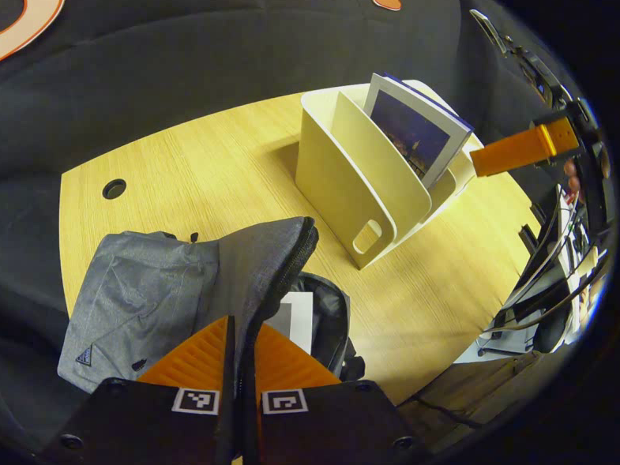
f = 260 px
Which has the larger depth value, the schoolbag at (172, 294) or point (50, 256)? point (50, 256)
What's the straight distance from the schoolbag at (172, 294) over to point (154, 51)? 48.8 cm
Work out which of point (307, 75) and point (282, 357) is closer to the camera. point (282, 357)
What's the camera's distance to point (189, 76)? 38.9 cm
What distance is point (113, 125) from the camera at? 37.4 cm
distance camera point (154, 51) 28.2 cm
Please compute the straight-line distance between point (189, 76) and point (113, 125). 21.2 cm
